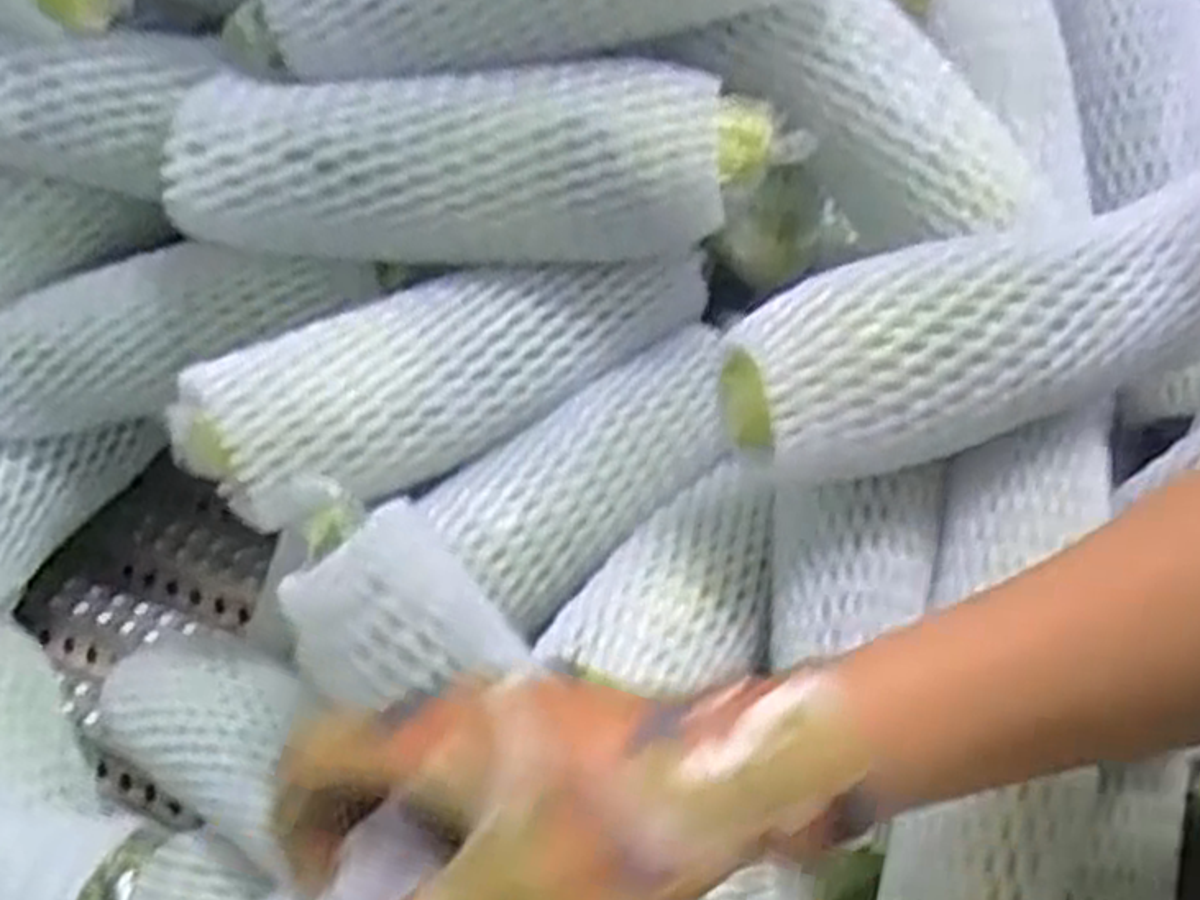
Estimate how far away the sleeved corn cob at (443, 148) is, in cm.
47.2
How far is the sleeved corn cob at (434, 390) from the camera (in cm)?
48.1
